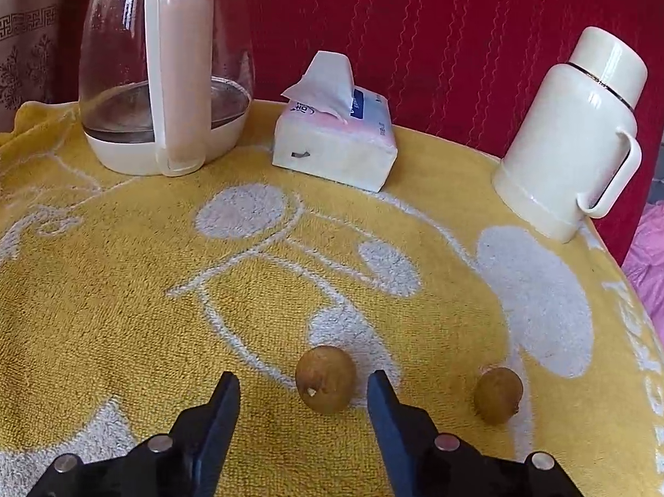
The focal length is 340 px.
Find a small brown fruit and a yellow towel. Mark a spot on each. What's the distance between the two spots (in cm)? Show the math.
Small brown fruit: pixel (326, 370), depth ≈ 12.8 cm
Yellow towel: pixel (63, 301), depth ≈ 13.9 cm
Gap across the image ≈ 13.4 cm
Depth gap = 13.9 - 12.8 = 1.1 cm
Distance = √(gap across the image² + depth gap²) = √(13.4² + 1.1²) = 13.4 cm
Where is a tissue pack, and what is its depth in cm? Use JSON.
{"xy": [335, 132], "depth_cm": 22.2}
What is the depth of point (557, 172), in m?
0.245
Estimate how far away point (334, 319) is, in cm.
16.5
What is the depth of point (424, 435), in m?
0.082
